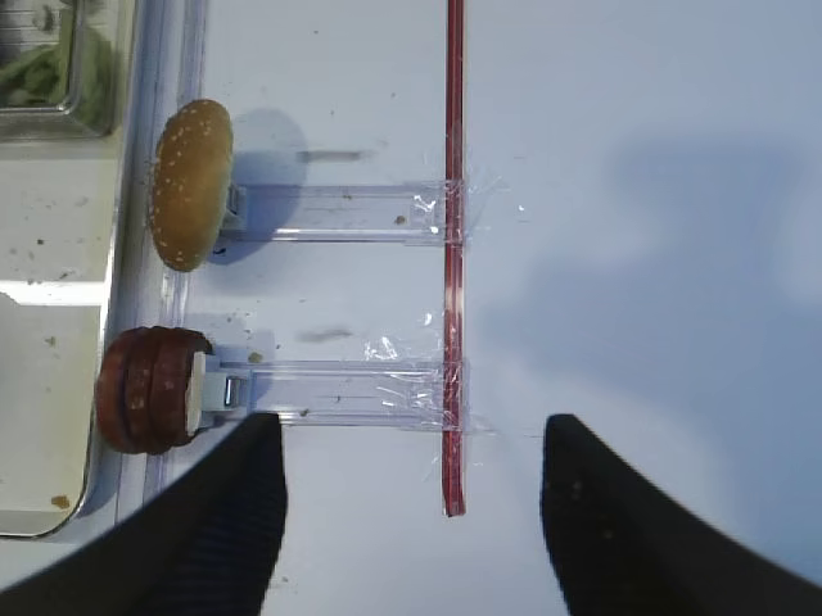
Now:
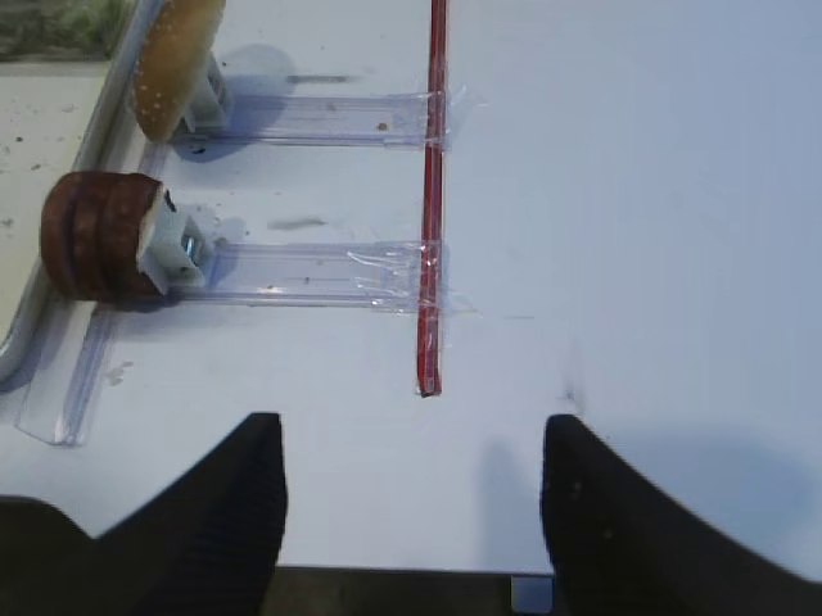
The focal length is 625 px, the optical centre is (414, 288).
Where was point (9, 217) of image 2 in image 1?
[51, 335]
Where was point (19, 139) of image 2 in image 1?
[40, 241]
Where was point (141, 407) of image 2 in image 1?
hidden
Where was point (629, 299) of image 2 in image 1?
[638, 417]
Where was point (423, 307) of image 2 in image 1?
[446, 430]
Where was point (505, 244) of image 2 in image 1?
[523, 357]
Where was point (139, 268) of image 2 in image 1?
[189, 434]
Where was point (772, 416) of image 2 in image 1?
[754, 534]
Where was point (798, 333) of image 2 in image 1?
[789, 451]
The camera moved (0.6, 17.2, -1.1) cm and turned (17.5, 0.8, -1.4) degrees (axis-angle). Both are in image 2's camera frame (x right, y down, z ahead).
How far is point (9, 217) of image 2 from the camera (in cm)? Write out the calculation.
Same point in image 1: (51, 335)
Lens distortion: small
Without the rotation = (51, 335) rotated by (-17.5, -0.8, 1.4) degrees = (9, 529)
Shift in y = 529 - 217 = 312 px
Pixels from centre = 529 - 288 = 241 px
Depth = (focal length * move down - pixels from centre * move ahead) / shift = (625 * 17.2 - 241 * (-1.1)) / 312 = (10750 - (-265.1)) / 312 = 11015.1 / 312 = 35.3 cm
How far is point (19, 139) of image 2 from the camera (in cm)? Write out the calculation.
Same point in image 1: (40, 241)
Lens distortion: small
Without the rotation = (40, 241) rotated by (-17.5, -0.8, 1.4) degrees = (19, 425)
Shift in y = 425 - 139 = 286 px
Pixels from centre = 425 - 288 = 137 px
Depth = (focal length * move down - pixels from centre * move ahead) / shift = (625 * 17.2 - 137 * (-1.1)) / 286 = (10750 - (-150.7)) / 286 = 10900.7 / 286 = 38.1 cm
